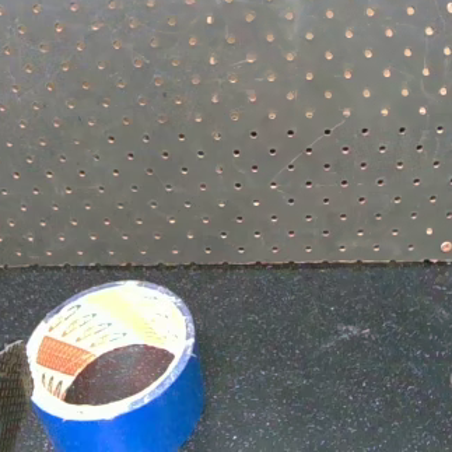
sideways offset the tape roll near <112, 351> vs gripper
My estimate is 3.4 inches to the left.
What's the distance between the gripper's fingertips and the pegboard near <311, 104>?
About 9.4 inches.
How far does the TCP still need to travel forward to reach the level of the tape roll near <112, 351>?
5.5 inches more.
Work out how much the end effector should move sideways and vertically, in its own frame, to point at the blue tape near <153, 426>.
Move the gripper 1.7 inches to the left and 4.8 inches down.
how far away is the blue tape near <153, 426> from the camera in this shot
I'd estimate 8.5 inches.
